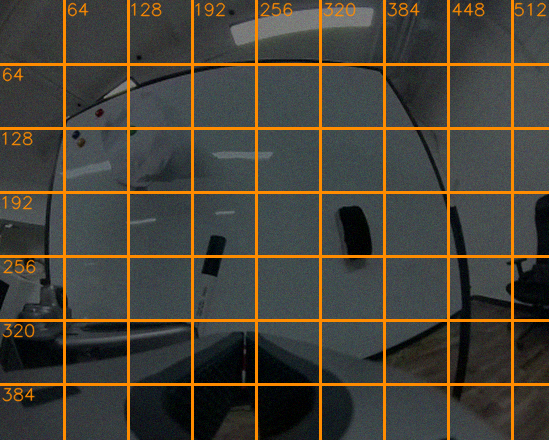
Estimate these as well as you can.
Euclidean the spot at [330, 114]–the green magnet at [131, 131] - 0.559 m.
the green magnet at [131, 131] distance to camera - 0.411 m.
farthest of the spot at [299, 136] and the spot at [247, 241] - The spot at [299, 136].
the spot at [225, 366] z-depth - 0.070 m.
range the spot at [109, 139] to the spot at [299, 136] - 0.533 m.
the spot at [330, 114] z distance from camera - 0.502 m.
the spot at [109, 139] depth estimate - 0.396 m.
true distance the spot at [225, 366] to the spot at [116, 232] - 0.447 m.
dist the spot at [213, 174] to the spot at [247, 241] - 0.175 m.
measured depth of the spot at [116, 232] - 0.346 m.
